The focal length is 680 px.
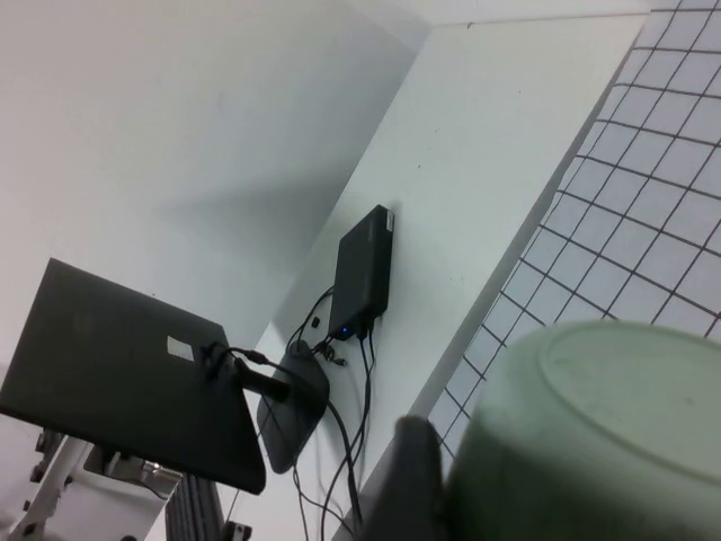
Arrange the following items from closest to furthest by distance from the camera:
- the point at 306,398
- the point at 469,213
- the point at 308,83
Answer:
1. the point at 469,213
2. the point at 306,398
3. the point at 308,83

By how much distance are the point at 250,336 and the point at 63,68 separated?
2.107 ft

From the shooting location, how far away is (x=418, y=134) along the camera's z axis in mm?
1087

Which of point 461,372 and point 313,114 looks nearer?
point 461,372

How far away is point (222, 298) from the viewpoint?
1.45m

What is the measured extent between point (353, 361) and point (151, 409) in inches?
11.03

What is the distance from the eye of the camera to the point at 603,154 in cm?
66.7

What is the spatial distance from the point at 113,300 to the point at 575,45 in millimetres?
748

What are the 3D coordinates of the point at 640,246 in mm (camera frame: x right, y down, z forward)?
(243, -28, 577)

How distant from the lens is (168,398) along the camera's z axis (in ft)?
2.83

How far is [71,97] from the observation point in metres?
1.24

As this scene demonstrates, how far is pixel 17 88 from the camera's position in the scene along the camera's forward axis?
1.21 metres

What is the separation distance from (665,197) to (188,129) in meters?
0.96

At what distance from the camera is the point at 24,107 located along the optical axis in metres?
1.23

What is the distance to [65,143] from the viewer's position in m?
1.26

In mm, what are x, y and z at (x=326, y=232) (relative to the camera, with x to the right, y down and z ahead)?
(-48, -87, 1268)

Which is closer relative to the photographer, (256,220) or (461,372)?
(461,372)
